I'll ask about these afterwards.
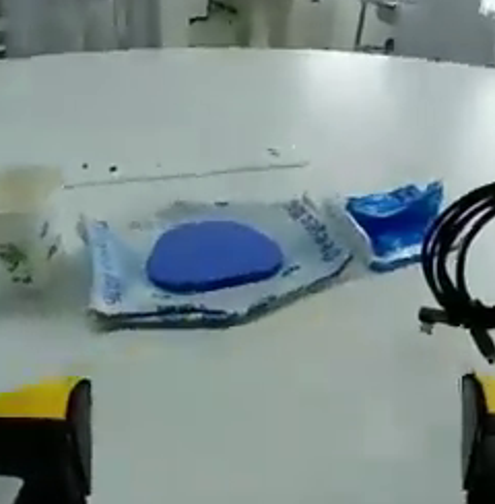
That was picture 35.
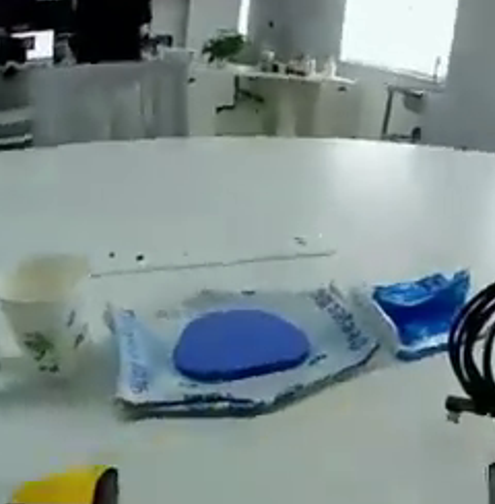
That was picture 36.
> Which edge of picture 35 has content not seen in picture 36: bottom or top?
bottom
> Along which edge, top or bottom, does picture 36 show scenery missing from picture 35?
top
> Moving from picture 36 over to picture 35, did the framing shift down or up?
down
